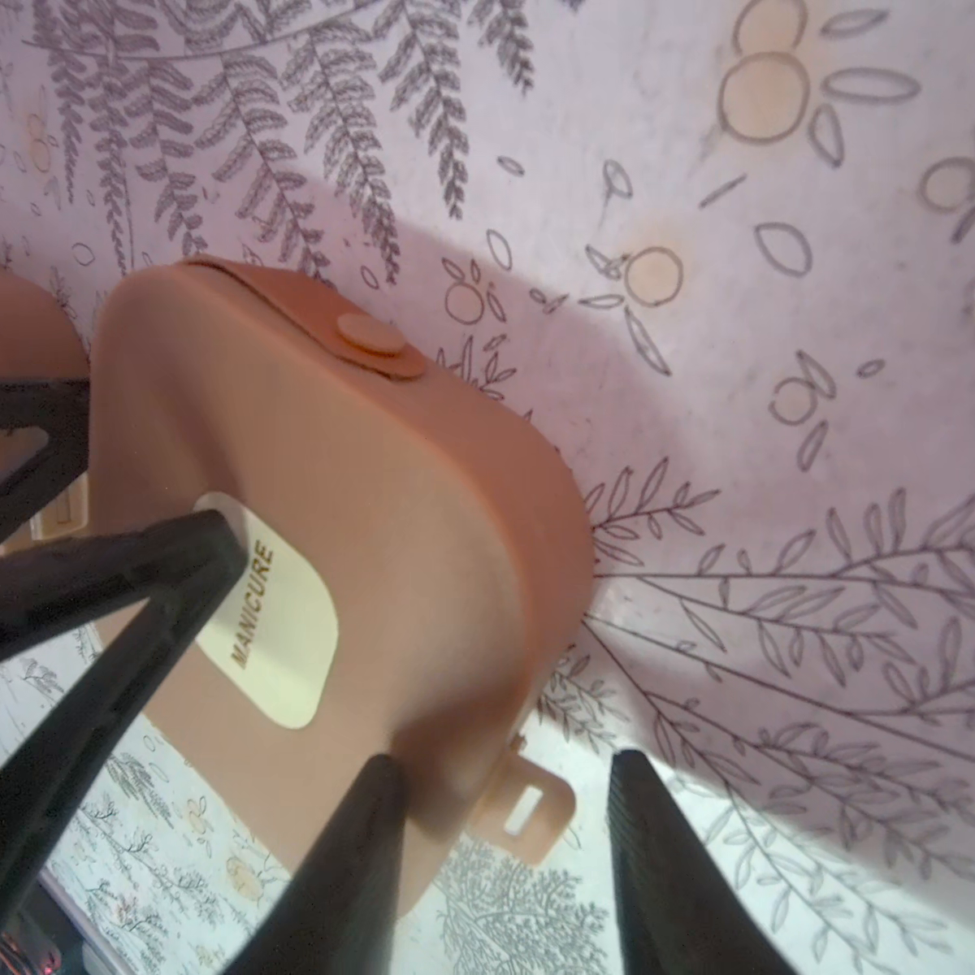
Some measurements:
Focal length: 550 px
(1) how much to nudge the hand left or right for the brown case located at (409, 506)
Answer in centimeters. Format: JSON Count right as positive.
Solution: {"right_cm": -1.5}
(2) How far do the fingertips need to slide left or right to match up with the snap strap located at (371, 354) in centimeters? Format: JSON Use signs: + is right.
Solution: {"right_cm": -2.3}
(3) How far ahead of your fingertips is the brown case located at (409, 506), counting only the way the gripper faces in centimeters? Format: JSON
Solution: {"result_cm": 0.9}
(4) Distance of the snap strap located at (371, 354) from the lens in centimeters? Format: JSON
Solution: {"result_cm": 9.2}
